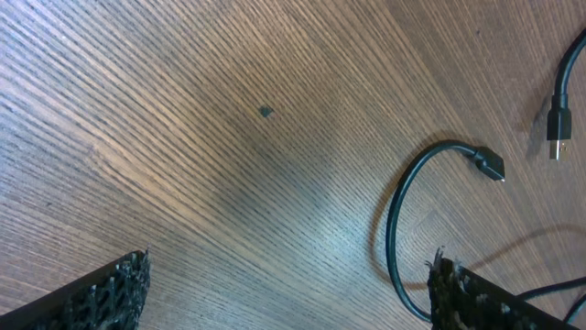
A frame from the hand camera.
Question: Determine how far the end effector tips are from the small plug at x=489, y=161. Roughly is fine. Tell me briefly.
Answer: Something like 157 millimeters.

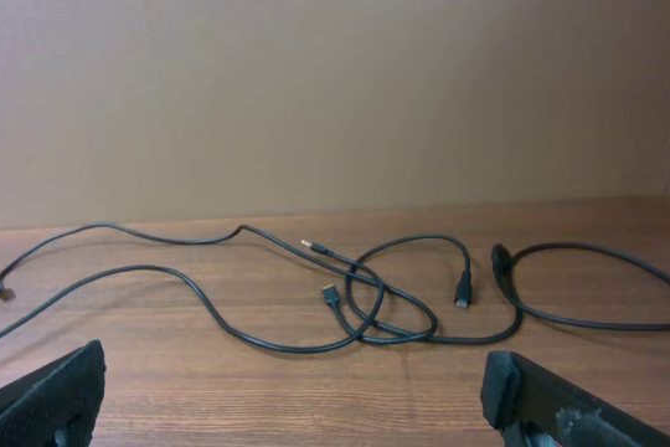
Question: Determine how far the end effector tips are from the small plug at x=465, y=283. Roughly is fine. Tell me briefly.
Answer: Something like 363 millimeters.

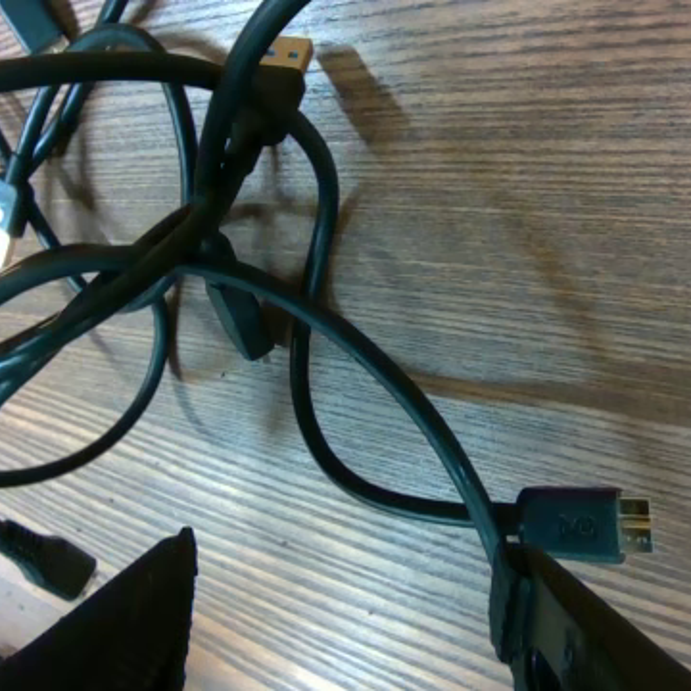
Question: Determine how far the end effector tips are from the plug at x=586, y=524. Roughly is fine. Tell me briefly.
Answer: Something like 56 millimeters.

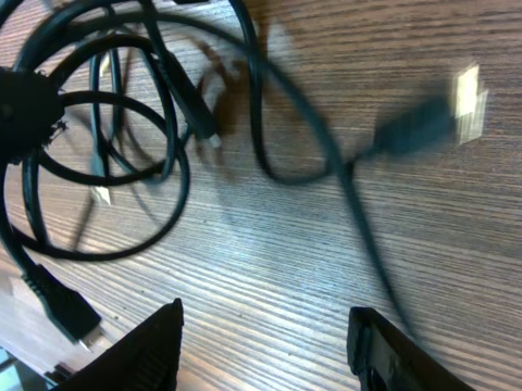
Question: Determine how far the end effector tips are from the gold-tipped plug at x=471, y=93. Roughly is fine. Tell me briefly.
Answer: Something like 108 millimeters.

